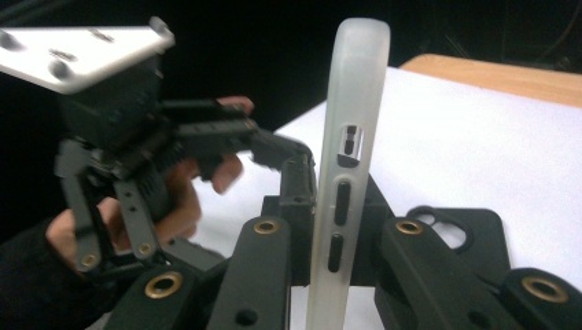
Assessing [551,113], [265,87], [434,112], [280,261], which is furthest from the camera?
[265,87]

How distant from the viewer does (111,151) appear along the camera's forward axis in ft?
0.521

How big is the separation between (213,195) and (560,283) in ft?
1.394

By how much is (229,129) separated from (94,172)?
78mm

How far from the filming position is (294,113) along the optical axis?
1.278 metres

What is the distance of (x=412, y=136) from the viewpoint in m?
0.390

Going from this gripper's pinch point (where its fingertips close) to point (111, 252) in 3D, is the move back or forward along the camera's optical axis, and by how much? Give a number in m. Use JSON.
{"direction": "forward", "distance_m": 0.021}

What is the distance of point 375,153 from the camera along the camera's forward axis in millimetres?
390

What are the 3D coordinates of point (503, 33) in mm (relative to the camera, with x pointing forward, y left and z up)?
(1238, -889, 545)

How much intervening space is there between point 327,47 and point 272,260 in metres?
1.297

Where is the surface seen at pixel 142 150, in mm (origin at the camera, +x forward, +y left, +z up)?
(164, 82, 8)

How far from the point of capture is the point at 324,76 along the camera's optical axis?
4.226ft

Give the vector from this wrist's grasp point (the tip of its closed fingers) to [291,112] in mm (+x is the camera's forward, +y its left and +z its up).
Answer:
(1157, 4, 228)

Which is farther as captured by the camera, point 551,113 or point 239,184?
point 239,184

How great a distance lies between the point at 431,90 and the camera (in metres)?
0.456

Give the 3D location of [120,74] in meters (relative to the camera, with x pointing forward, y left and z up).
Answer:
(0.145, 0.083, 0.044)

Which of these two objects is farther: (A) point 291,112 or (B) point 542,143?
(A) point 291,112

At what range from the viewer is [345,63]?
0.212 ft

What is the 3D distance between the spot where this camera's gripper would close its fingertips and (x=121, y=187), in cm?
10.3

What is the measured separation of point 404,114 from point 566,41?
49.46 inches

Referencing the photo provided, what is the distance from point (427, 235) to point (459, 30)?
1.585 meters

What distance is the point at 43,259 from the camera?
19.5 centimetres

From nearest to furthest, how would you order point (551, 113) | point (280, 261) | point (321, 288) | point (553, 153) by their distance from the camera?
point (280, 261), point (321, 288), point (553, 153), point (551, 113)

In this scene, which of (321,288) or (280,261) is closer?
(280,261)

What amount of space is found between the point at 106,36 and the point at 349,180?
13.4 centimetres

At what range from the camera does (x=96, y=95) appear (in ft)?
0.455

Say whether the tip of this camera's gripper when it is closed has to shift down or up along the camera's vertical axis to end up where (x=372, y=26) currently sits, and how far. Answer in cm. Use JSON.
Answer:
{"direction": "up", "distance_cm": 3.6}
